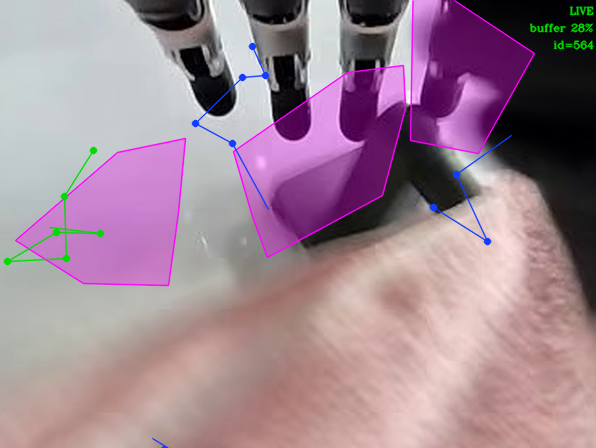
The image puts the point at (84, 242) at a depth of 8.5 inches.
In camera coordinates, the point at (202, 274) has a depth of 8.8 inches.
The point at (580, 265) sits 3.2 inches from the camera.
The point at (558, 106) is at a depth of 2.4 inches.
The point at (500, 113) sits 2.7 inches from the camera.
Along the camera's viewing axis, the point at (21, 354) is 7.5 inches out.
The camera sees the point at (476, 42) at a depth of 2.4 inches.
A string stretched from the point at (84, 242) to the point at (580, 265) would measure 7.6 inches.
